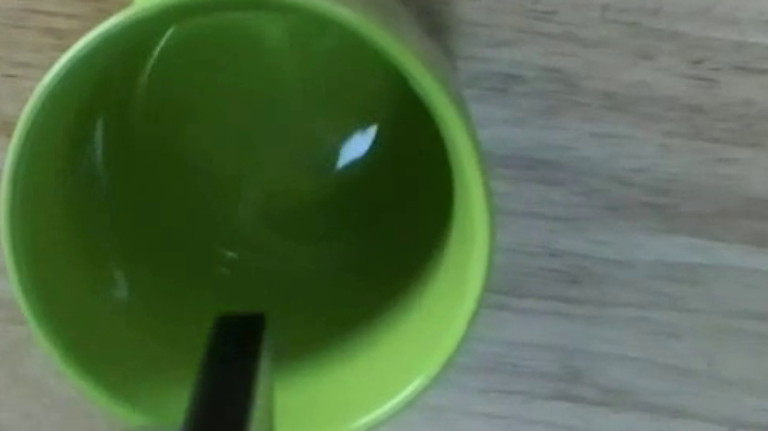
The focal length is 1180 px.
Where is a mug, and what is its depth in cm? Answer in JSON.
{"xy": [242, 171], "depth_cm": 29.2}
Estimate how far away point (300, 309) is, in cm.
26.7
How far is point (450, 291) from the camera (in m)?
0.222
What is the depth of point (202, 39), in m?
0.282
